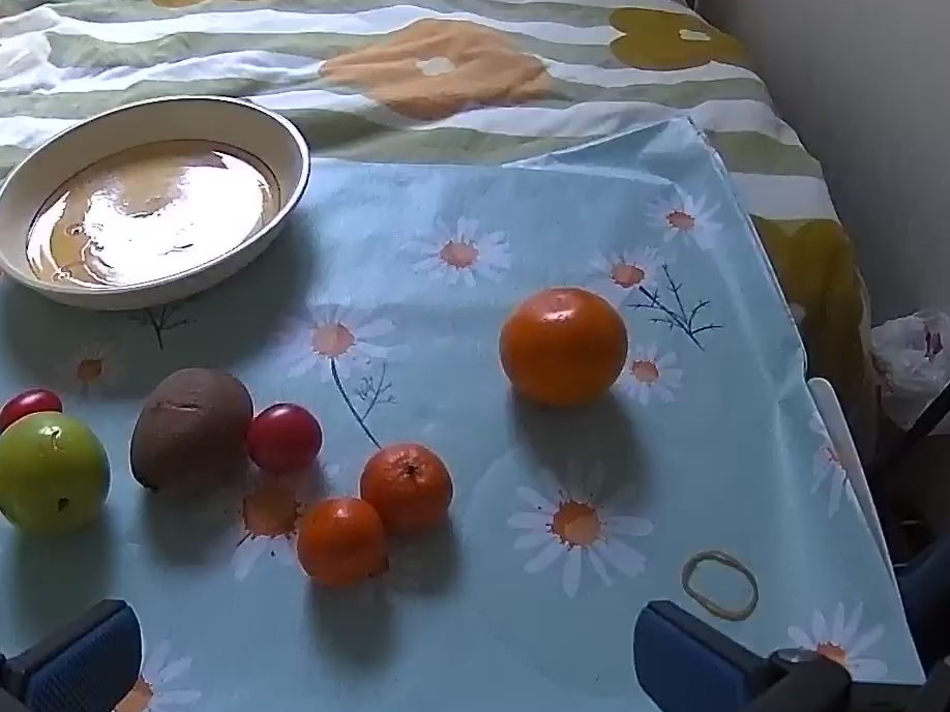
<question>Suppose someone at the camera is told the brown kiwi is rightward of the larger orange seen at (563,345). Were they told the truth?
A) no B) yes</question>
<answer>A) no</answer>
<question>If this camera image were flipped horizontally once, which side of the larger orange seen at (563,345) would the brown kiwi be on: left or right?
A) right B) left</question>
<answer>A) right</answer>
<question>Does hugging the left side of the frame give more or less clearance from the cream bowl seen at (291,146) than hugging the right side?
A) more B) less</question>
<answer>B) less</answer>
